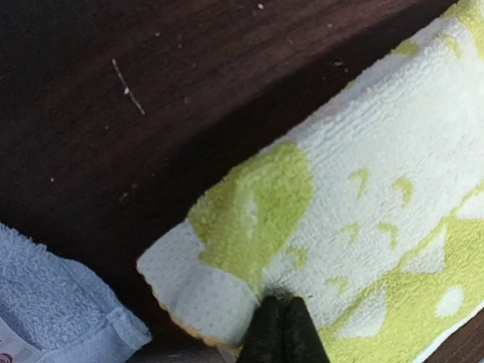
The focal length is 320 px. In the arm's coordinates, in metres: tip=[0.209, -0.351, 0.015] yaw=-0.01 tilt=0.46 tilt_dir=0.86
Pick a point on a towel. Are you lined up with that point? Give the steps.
Towel: pixel (396, 208)
Spot straight below the gripper: (276, 299)
Gap right in the image ~ 0.036 m
Gap up in the image ~ 0.033 m
Image right, in the arm's axes = (cos(yaw), sin(yaw)) = (cos(-0.01), sin(-0.01)) = (1.000, -0.010)
Image up, in the arm's axes = (-sin(yaw), cos(yaw)) = (0.010, 1.000)
Move = gap right * image right + gap up * image up = 0.036 * (1.000, -0.010) + 0.033 * (0.010, 1.000) = (0.036, 0.033) m
Goal = tip + move = (0.209, -0.351) + (0.036, 0.033) = (0.245, -0.318) m
Distance to move = sqrt(0.036**2 + 0.033**2) = 0.049 m
Lined up (within 0.02 m)? 0.049 >= 0.02, so no
